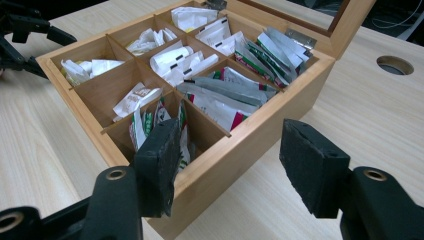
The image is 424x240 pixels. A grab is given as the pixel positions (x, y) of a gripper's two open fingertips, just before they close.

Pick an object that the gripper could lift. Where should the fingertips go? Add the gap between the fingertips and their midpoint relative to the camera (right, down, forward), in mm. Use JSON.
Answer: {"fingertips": [[239, 71], [304, 45]], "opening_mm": 85, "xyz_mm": [63, -63, 221]}

